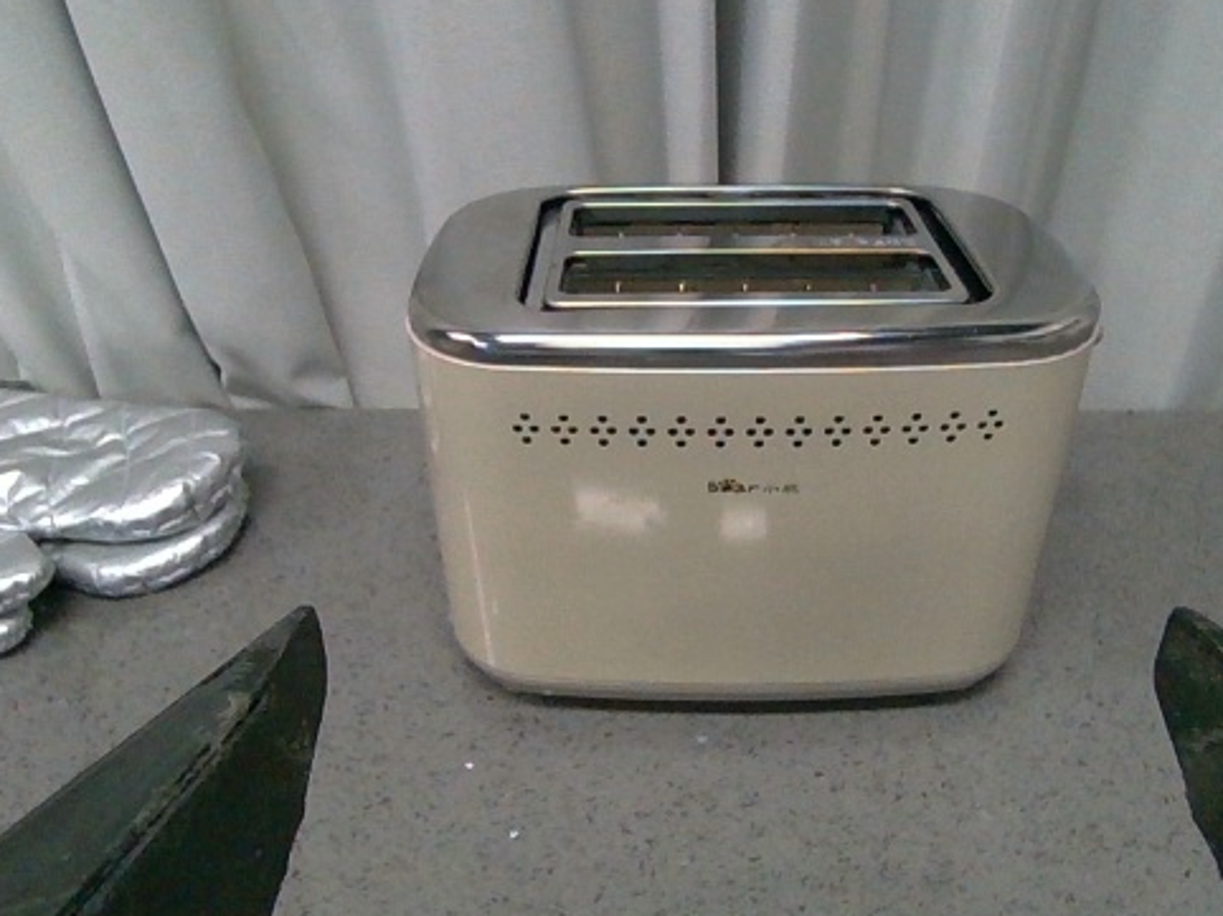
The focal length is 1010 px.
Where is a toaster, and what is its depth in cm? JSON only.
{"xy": [747, 427], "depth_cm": 34.2}
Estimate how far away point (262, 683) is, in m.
0.09
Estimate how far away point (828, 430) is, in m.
0.34
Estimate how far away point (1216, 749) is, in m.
0.09
